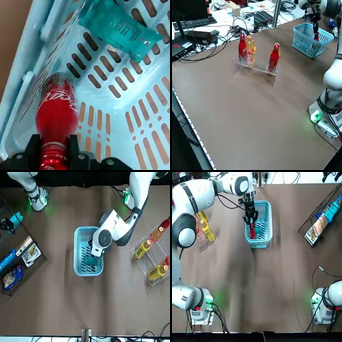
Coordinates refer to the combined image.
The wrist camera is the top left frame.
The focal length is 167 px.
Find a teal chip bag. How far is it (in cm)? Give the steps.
Location: (119, 24)
Edge pixels: (91, 8), (149, 50)
Span in the image = √((149 - 91)² + (50 - 8)²) = 72 px
True span ≈ 11.5 cm
Distance = focal length × true span / span in the image = 167 × 11.5 / 72 = 26.7 cm
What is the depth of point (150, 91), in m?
0.299
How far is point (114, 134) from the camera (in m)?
0.293
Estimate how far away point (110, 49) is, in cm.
28.9
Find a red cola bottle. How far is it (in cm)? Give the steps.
Location: (54, 113)
Edge pixels: (36, 126), (73, 133)
Span in the image = √((73 - 36)² + (133 - 126)²) = 38 px
True span ≈ 3.7 cm
Distance = focal length × true span / span in the image = 167 × 3.7 / 38 = 16.3 cm
